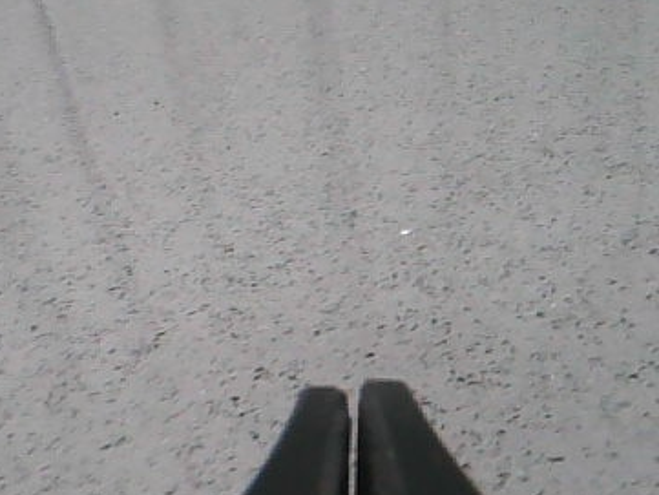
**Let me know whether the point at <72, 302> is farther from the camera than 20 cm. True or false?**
True

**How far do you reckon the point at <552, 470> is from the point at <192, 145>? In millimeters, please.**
254 mm

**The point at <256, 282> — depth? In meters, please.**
0.313 m

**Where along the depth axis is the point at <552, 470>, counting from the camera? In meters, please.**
0.222 m

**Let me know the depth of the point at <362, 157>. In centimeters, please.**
38.4 cm

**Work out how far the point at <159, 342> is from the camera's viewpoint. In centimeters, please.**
29.2 cm

